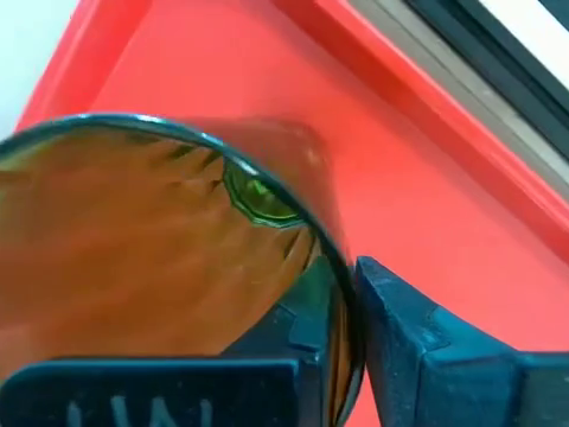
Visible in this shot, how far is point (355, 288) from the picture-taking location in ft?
0.305

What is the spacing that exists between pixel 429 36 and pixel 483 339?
0.181 metres

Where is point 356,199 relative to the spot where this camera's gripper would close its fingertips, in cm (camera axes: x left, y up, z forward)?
(-2.5, 2.7, 12.3)

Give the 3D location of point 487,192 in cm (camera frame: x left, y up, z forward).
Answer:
(-11.8, 1.2, 21.5)

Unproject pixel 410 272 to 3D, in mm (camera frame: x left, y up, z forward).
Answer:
(-79, -37, 238)

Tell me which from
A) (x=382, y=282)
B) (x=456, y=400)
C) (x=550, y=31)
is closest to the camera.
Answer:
(x=456, y=400)

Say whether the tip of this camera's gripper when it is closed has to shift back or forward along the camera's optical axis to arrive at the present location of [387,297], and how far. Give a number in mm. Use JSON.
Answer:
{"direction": "back", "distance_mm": 31}

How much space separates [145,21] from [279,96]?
85 millimetres

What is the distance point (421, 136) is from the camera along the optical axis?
213mm

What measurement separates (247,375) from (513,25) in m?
0.218

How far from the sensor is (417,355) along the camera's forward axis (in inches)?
2.31

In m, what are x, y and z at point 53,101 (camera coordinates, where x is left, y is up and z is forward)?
(0.130, 0.063, 0.227)

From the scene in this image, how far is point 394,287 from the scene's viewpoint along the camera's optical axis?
0.081m

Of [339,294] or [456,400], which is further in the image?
[339,294]

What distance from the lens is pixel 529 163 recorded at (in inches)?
8.07

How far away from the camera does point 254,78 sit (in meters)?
0.223

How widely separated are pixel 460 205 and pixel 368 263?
0.485 feet

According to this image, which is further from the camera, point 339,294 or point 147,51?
point 147,51

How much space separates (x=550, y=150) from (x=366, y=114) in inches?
4.04

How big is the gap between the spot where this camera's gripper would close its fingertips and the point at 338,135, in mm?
132

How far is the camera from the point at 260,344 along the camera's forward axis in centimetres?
6.2

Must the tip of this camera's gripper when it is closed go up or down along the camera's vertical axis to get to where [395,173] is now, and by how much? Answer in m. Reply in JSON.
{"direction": "up", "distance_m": 0.042}

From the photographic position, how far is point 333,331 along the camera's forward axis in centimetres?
7.9

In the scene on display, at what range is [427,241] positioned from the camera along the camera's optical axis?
0.230 meters

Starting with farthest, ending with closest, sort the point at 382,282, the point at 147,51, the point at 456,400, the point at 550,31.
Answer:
1. the point at 147,51
2. the point at 550,31
3. the point at 382,282
4. the point at 456,400

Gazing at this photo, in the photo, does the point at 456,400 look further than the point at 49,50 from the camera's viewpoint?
No

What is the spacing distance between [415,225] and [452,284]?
0.148 feet
